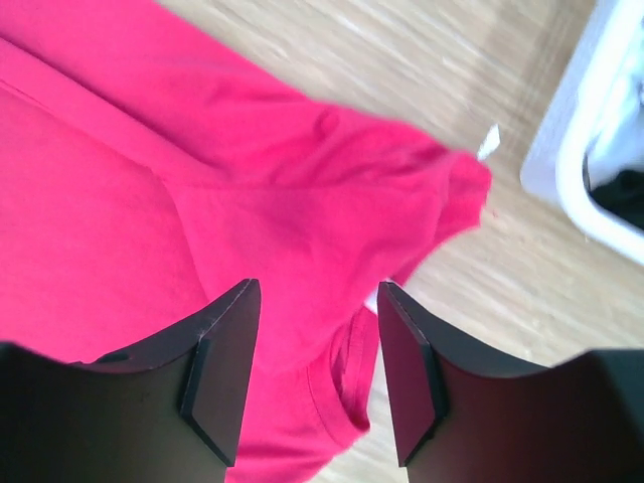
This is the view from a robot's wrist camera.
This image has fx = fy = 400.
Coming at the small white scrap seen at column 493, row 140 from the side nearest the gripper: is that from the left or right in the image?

left

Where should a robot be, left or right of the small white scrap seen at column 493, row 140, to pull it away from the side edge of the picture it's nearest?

left

